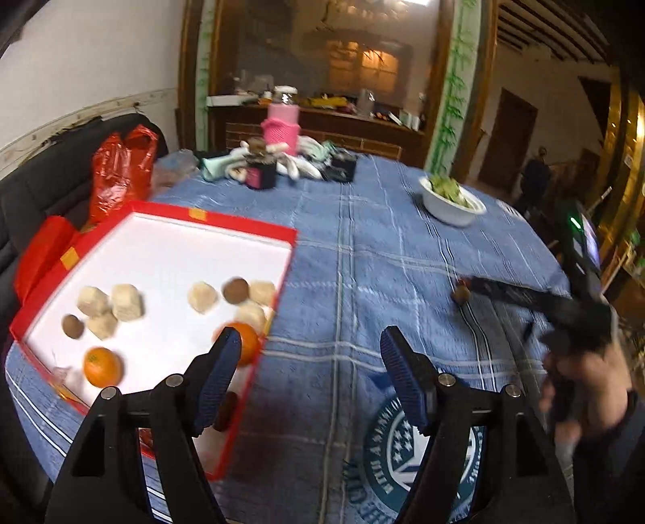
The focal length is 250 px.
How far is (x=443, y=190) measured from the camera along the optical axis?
41.4 cm

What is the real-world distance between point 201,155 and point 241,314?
123.9 centimetres

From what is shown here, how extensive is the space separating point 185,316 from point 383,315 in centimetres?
18.8

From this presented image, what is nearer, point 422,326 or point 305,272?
point 422,326

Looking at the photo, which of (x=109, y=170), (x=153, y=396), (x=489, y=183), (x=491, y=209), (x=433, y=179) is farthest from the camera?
(x=489, y=183)

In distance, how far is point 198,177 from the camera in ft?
1.421

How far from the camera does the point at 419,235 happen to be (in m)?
0.367

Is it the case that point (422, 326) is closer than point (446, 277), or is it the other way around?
point (422, 326)

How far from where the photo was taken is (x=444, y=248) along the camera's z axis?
0.350 m

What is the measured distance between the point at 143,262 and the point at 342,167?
40.2 cm

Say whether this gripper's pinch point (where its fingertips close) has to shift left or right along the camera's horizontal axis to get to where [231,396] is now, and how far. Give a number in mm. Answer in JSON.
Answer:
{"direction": "left", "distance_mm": 53}

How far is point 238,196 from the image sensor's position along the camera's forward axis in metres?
0.392

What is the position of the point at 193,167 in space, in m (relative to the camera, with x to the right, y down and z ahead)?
(-0.543, -0.445, 1.001)

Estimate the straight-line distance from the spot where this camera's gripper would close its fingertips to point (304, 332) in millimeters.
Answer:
86

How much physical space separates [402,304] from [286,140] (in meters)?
0.417

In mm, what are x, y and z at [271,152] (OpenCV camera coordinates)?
(-74, -211, 432)

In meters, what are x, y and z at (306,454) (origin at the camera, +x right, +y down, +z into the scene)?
(-0.003, 0.124, 0.127)

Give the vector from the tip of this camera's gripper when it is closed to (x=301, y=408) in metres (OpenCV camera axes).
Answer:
(-0.006, 0.068, 0.026)

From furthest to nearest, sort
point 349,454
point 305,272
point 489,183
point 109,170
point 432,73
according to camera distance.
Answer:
1. point 489,183
2. point 432,73
3. point 109,170
4. point 305,272
5. point 349,454

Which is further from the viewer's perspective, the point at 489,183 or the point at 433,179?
the point at 489,183

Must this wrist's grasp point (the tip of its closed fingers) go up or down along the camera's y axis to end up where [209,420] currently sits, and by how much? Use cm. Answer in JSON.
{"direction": "down", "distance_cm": 1.8}

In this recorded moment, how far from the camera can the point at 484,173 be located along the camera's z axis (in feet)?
11.919

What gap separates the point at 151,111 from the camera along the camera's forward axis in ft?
3.824

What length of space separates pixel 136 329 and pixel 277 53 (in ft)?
5.187

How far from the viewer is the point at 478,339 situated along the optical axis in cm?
21.9

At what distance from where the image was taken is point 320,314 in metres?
0.229

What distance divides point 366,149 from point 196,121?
1163 mm
